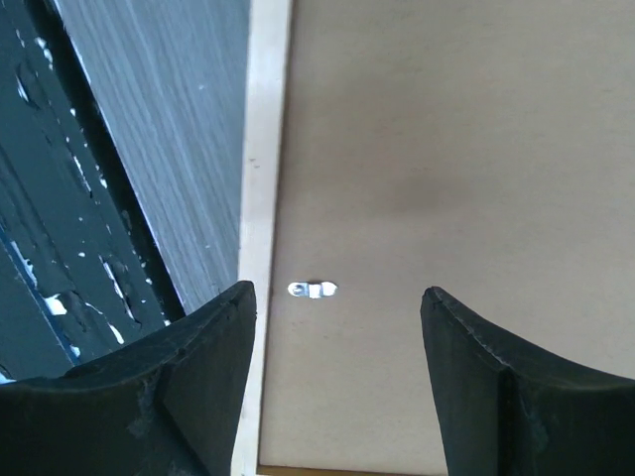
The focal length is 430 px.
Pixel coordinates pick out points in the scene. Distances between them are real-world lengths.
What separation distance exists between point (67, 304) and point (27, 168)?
0.07m

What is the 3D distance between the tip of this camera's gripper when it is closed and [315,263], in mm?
73

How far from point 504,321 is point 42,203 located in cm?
24.4

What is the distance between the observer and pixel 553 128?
0.19 meters

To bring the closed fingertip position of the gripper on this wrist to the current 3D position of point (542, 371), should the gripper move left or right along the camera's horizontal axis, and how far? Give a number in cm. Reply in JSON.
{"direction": "right", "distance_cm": 3.3}

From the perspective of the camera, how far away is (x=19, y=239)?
0.22 metres

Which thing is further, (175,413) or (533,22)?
(533,22)

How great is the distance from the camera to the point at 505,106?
0.19m

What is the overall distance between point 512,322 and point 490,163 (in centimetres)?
9.2

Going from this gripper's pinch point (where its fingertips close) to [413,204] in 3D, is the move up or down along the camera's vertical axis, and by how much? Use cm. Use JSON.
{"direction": "up", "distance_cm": 3.6}

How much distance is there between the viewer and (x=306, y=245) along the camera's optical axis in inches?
8.59

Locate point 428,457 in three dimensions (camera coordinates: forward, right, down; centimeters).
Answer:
(27.1, 7.2, 14.3)

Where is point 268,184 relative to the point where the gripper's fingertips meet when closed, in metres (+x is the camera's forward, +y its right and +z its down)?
(0.054, -0.030, -0.045)

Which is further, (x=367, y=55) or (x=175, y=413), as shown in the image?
(x=367, y=55)

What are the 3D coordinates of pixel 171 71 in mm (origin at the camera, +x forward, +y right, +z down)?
(190, -63, -72)

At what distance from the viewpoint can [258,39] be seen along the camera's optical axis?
176 mm

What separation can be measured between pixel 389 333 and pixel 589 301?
0.11 m

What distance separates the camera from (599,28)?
17.3 centimetres

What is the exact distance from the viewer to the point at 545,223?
207 millimetres

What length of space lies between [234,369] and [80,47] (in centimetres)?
15.5

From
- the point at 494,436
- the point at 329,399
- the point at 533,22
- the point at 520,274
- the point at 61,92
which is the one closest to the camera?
the point at 494,436

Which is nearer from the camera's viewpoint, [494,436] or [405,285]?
[494,436]

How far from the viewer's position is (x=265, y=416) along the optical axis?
10.34 inches

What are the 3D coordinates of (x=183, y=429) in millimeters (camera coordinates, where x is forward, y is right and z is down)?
(85, -26, 38)

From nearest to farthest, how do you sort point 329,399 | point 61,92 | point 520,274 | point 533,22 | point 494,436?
point 494,436
point 533,22
point 61,92
point 520,274
point 329,399

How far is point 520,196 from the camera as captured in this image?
0.665ft
